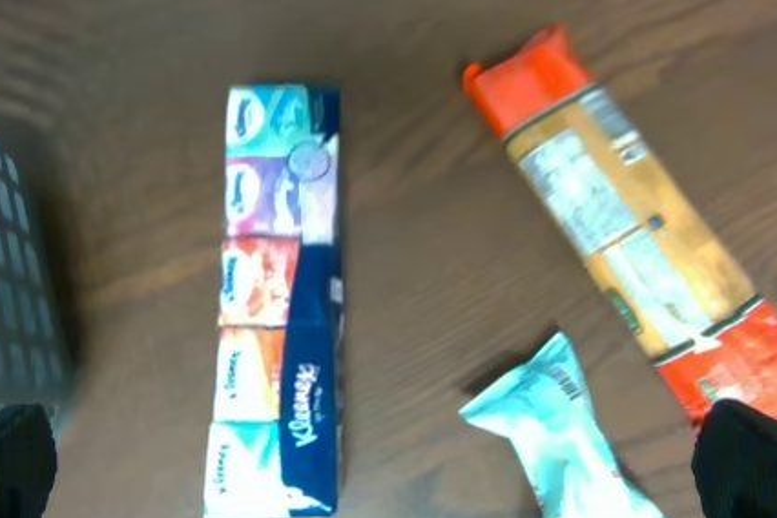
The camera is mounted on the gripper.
Which way is the teal packet located at <566, 458> from the fingertips, left or right, and how far? Report lengths in inches. Round it. Reply in plain English.
The arm's lateral step to align the jaws with the teal packet located at <566, 458> is 4 inches to the right.
What's the camera's distance to the Kleenex tissue multipack? Report lengths in inches. Round it. Reply in plain English.
The depth of the Kleenex tissue multipack is 14 inches.
From the wrist camera view, is the Kleenex tissue multipack on the gripper's left side? Return a boolean.
true
What distance lies between the orange-ended tube packet located at <630, 225> and the tips of the gripper? Report lengths in inches. Round it. Reply in plain English.
Measured from the fingertips, the orange-ended tube packet located at <630, 225> is 14 inches away.
Ignoring left-right and up-down, how far ahead of the fingers along the approach axis is the teal packet located at <566, 458>? Report lengths in inches. Round it. Reply in plain English.
In the pointing direction, the distance still to close between the jaws and the teal packet located at <566, 458> is 7 inches.
